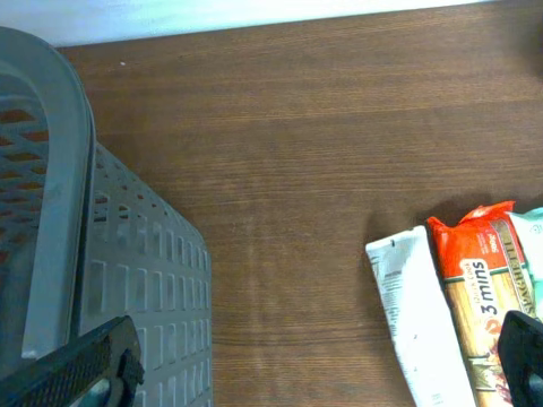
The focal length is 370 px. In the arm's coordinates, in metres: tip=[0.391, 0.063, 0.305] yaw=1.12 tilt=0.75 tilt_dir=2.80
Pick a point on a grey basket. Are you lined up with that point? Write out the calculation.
Grey basket: pixel (32, 162)
Where the gripper would land, going straight down: (350, 319)
Error right in the image ≈ -0.245 m
Error up in the image ≈ 0.118 m
Image right, in the arm's axes = (cos(yaw), sin(yaw)) = (cos(1.12), sin(1.12)) = (0.436, 0.900)
Image up, in the arm's axes = (-sin(yaw), cos(yaw)) = (-0.900, 0.436)
Move = error right × image right + error up × image up = -0.245 × (0.436, 0.900) + 0.118 × (-0.900, 0.436) = (-0.213, -0.169) m
New position = tip + move = (0.391, 0.063) + (-0.213, -0.169) = (0.178, -0.106) m
Distance to move = √((-0.213)² + (-0.169)²) = 0.272 m
Lined up (within 0.02 m)? 0.272 ≥ 0.02, so no
